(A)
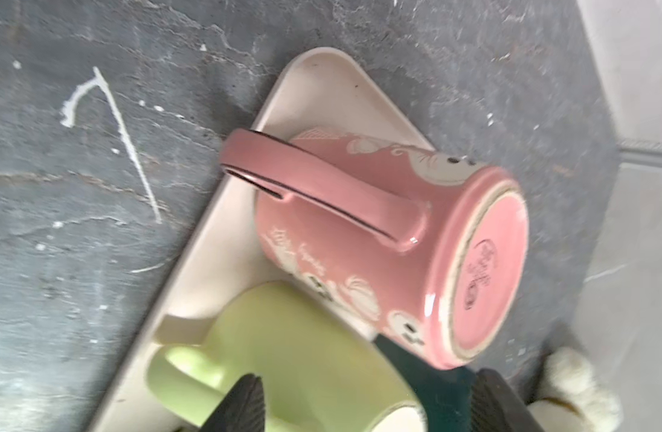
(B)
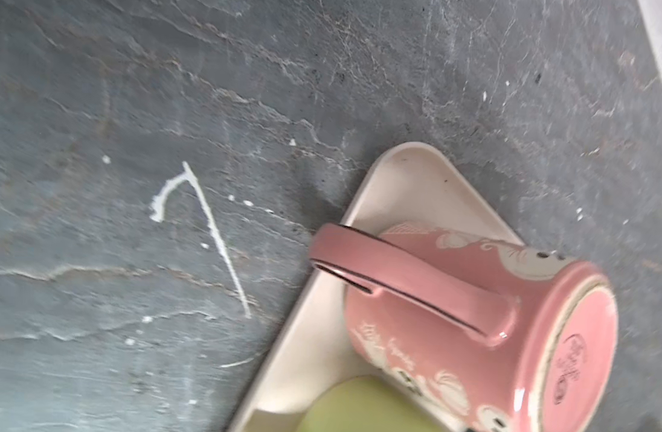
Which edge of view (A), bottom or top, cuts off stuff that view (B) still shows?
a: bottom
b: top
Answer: b
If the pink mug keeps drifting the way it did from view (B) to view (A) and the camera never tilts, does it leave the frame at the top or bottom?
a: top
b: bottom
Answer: a
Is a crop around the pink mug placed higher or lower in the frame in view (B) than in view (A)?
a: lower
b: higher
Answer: a
